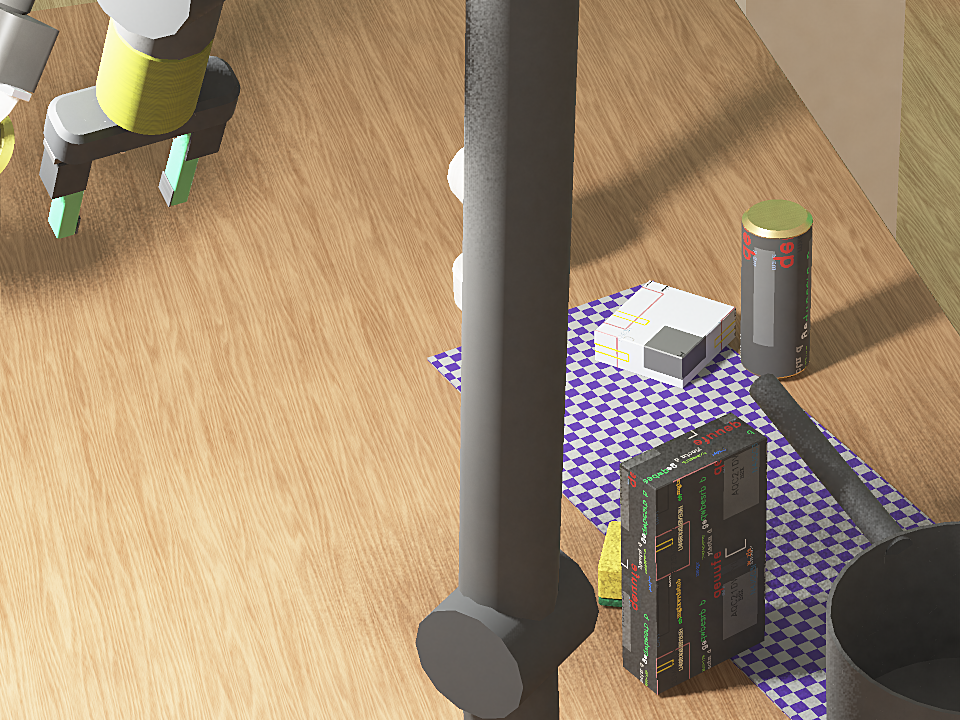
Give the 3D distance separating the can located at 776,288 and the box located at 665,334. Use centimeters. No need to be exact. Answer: Approx. 10 centimetres.
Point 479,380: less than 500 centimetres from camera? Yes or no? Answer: Yes.
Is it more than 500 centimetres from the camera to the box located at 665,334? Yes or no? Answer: No.
